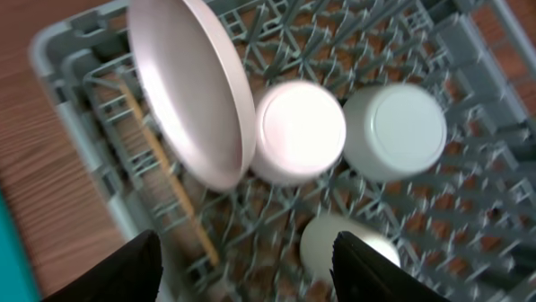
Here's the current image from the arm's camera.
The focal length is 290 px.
fingers to the grey dish rack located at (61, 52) forward along the gripper's pointing direction: 0.224 m
fingers to the pale pink plate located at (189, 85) forward along the gripper's pointing direction: 0.199 m
fingers to the small whitish cup forward along the gripper's pointing direction: 0.157 m
fingers to the thin wooden stick forward along the gripper's pointing direction: 0.221 m
fingers to the white bowl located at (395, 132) forward along the gripper's pointing direction: 0.210 m
the small whitish cup left/right of gripper: Right
the thin wooden stick L/R of the jaws: Left
